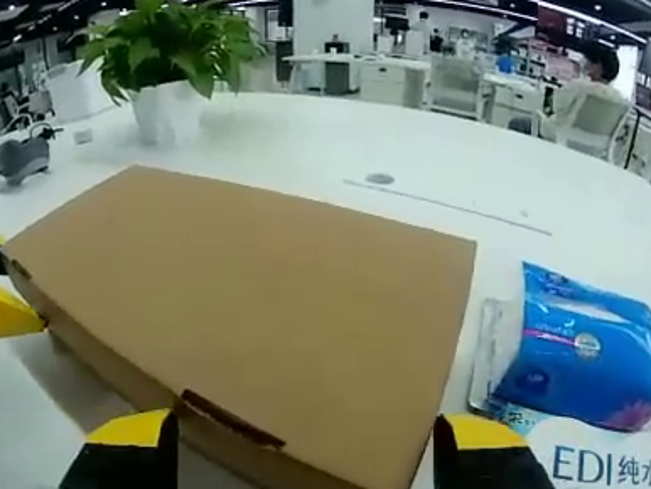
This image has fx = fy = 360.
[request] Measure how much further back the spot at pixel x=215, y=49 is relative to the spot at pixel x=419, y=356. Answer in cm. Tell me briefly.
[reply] 46.9 cm, approximately.
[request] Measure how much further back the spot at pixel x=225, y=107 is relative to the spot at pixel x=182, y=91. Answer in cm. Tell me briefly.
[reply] 33.8 cm, approximately.
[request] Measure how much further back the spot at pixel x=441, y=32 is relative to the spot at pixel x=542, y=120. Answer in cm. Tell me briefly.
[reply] 336.1 cm, approximately.
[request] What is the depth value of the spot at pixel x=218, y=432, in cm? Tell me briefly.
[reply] Its depth is about 10.6 cm.
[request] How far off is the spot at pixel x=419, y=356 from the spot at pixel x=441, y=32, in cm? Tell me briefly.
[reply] Straight line: 668.2 cm.
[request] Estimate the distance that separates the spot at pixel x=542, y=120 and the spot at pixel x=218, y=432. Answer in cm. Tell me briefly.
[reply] About 244.1 cm.
